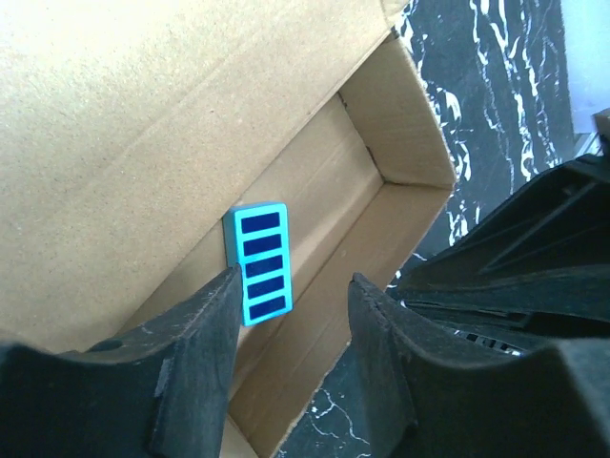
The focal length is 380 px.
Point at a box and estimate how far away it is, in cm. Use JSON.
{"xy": [200, 110], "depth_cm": 11.2}
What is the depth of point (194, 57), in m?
0.11
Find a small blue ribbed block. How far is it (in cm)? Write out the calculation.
Position in the image: (257, 243)
Opposite edges: (254, 204), (264, 319)
Apparent size = √((264 − 254)² + (319 − 204)²) = 115 px
Physical size ≈ 5.8 cm
Depth = focal length × physical size ÷ apparent size = 380 × 5.8 ÷ 115 = 19.2 cm
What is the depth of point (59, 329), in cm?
9.9
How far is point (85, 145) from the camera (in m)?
0.09
